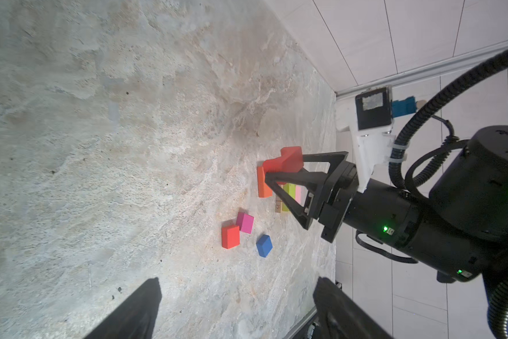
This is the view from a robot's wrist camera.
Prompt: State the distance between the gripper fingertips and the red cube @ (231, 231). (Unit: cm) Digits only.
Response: 23.0

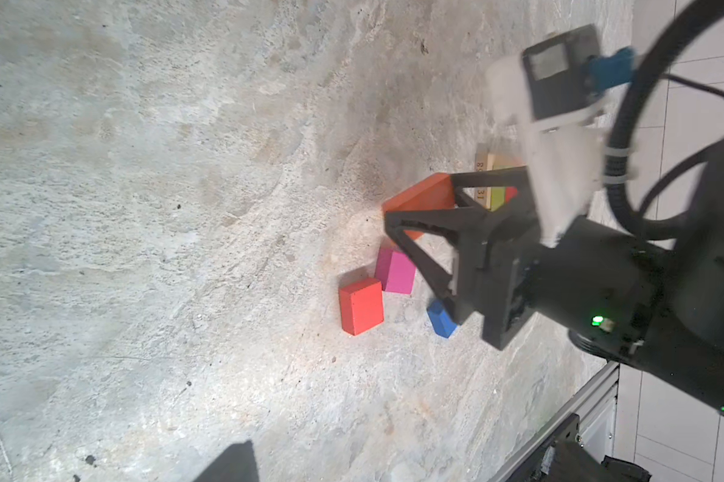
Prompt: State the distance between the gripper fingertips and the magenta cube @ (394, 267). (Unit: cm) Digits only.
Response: 21.8

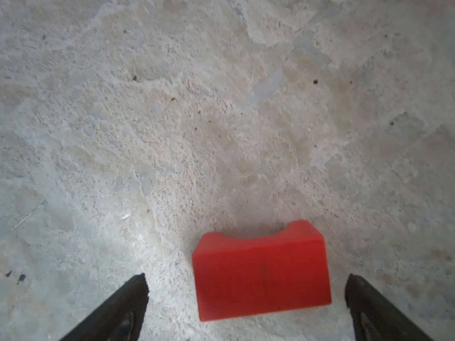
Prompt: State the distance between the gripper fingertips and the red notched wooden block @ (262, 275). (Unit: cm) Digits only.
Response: 1.1

